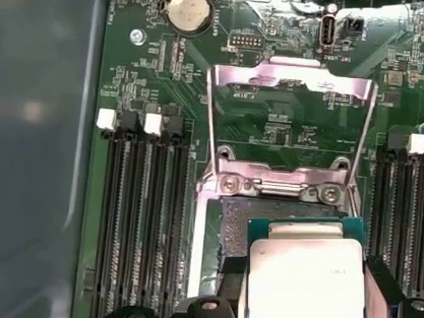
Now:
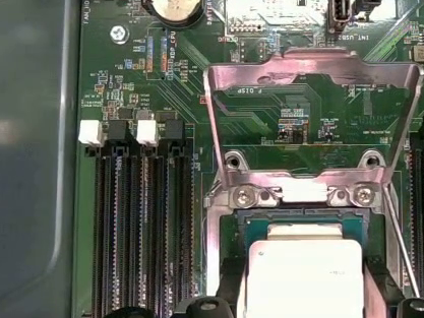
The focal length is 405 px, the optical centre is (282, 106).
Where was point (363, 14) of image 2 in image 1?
[348, 39]
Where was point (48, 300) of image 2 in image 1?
[60, 253]
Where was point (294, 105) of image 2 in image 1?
[280, 111]
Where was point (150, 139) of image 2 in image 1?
[156, 130]
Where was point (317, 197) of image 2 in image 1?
[291, 192]
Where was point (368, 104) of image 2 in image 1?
[344, 117]
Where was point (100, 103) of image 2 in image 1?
[116, 93]
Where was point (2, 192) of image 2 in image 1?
[34, 162]
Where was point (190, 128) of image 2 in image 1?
[190, 123]
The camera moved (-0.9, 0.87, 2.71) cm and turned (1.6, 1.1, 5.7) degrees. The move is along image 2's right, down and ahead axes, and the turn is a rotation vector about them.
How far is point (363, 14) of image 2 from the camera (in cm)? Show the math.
In image 1: (348, 39)
Lens distortion: small
Without the rotation = (348, 39) rotated by (-1.6, -1.1, -5.7) degrees = (333, 45)
Shift in y = 45 - 14 = 31 px
Pixels from centre = 45 - 106 = -61 px
Depth = (focal length × move down - pixels from centre × move ahead) / shift = (405 × 0.87 - (-61) × 2.71) / 31 = (352.35 - (-165.31)) / 31 = 517.66 / 31 = 16.7 cm
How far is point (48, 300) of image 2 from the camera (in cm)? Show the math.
In image 1: (60, 253)
Lens distortion: small
Without the rotation = (60, 253) rotated by (-1.6, -1.1, -5.7) degrees = (64, 290)
Shift in x = 64 - 48 = 16 px
Pixels from centre = 64 - 282 = -218 px
Depth = (focal length × move right - pixels from centre × move ahead) / shift = (405 × (-0.9) - (-218) × 2.71) / 16 = (-364.5 - (-590.78)) / 16 = 226.28 / 16 = 14.1 cm
